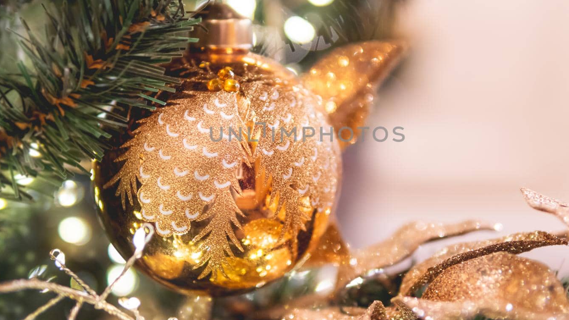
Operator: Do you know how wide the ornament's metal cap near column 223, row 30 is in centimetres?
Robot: 1.9
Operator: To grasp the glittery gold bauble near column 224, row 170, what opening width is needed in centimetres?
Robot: 8.1
